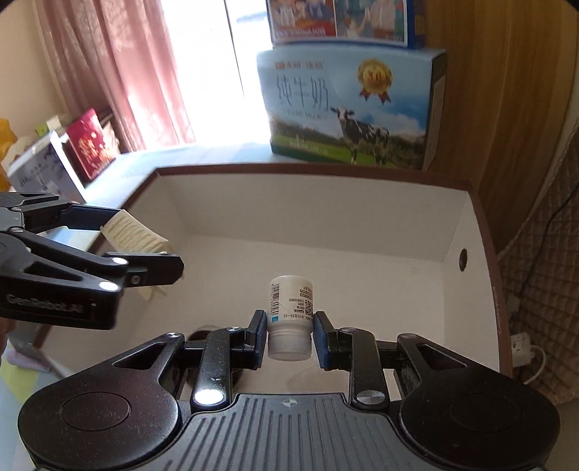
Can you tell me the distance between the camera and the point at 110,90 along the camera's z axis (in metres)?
1.24

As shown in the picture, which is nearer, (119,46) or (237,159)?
(237,159)

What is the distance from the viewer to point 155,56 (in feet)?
3.71

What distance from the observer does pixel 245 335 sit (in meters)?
0.10

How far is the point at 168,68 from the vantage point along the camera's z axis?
1.18m

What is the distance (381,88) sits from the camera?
0.30 meters

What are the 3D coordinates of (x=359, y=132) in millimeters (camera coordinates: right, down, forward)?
(100, -149, 370)

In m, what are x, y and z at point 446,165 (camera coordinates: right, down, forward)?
(0.355, -0.163, 0.542)

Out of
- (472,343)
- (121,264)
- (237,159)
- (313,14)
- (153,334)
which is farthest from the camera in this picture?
(237,159)

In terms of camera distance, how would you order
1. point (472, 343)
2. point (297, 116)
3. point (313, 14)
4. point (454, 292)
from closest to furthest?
point (472, 343)
point (454, 292)
point (313, 14)
point (297, 116)

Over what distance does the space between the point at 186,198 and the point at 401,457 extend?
1.103ft

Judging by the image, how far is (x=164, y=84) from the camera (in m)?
1.26

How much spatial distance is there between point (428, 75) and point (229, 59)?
1.45 metres

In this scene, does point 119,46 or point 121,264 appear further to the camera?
point 119,46

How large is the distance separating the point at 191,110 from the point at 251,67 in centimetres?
42.8

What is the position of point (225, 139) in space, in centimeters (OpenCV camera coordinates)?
(-14.6, -22.1, 59.7)

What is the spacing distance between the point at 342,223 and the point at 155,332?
0.24 metres

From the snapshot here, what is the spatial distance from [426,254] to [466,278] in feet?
0.29

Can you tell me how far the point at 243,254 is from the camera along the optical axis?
343 mm

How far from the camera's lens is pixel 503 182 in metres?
0.52

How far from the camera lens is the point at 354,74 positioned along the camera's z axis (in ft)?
1.02

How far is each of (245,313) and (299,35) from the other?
0.40 m

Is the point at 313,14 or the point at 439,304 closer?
the point at 439,304
